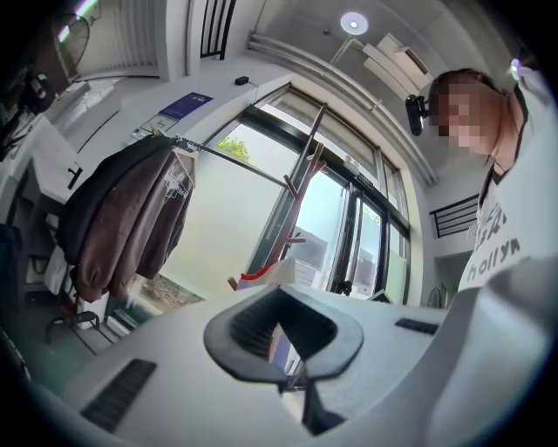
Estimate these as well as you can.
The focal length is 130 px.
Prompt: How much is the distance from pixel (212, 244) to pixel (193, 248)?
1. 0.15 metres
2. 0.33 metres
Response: 1.

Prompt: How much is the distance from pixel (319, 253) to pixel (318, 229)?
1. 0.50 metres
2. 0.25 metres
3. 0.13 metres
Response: 2.

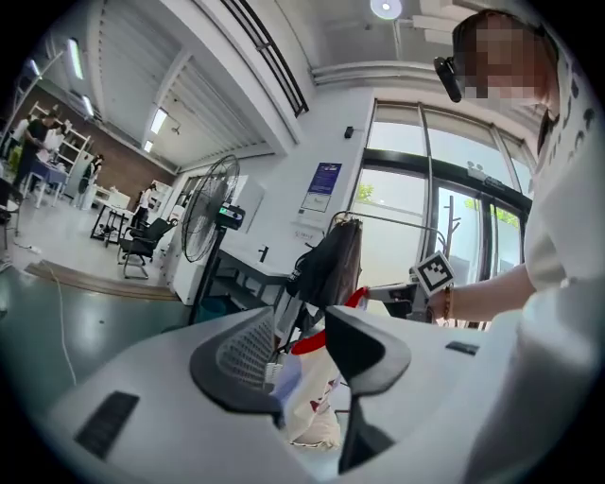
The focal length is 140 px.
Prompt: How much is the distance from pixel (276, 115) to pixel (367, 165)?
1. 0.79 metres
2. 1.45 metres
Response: 2.

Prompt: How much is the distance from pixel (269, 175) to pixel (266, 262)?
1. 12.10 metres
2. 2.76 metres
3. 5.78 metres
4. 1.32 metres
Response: 4.

